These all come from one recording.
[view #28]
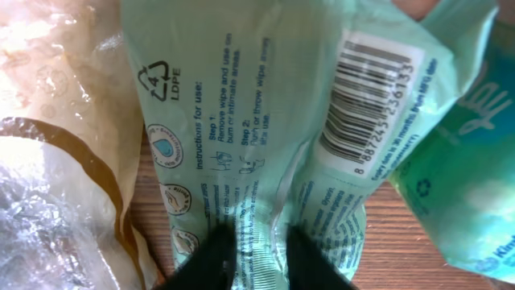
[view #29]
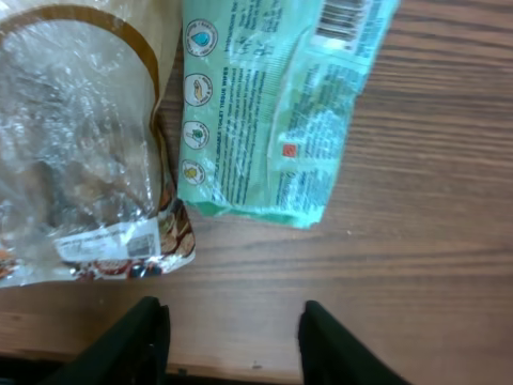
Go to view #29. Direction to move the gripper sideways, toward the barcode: left.
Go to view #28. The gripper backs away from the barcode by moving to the left.
